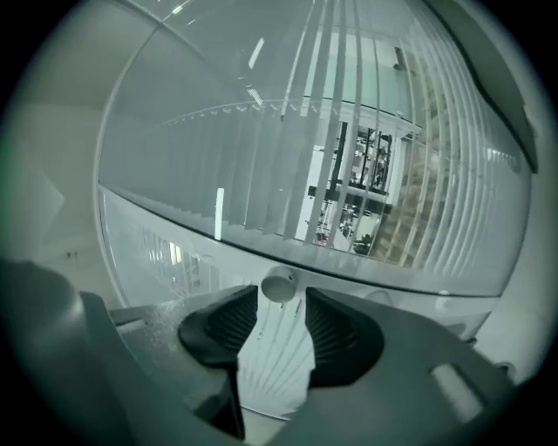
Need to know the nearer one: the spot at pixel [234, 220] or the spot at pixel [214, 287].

the spot at pixel [234, 220]

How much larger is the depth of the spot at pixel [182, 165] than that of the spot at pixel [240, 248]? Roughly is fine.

~0.03 metres

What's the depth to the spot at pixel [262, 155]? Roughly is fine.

~0.13 metres

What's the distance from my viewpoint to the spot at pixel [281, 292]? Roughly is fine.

~0.10 metres

